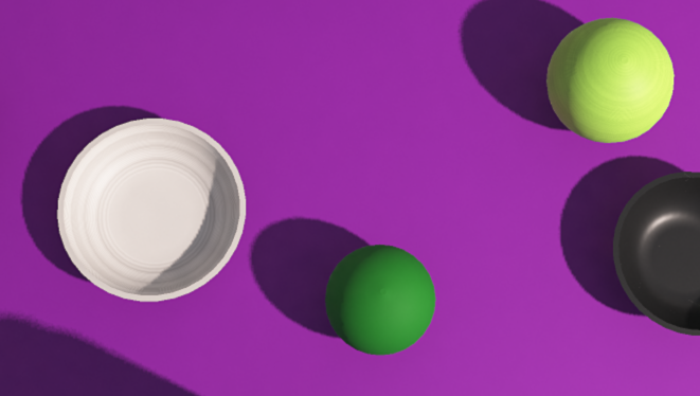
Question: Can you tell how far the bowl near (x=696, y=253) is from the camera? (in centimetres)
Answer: 67.1 centimetres

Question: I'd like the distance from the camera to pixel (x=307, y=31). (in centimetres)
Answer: 69.7 centimetres

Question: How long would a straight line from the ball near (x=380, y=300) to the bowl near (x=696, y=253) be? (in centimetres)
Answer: 18.6 centimetres

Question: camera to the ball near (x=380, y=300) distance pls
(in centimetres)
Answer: 60.7 centimetres

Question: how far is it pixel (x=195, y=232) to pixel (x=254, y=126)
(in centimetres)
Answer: 6.8 centimetres

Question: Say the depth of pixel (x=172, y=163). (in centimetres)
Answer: 67.2 centimetres

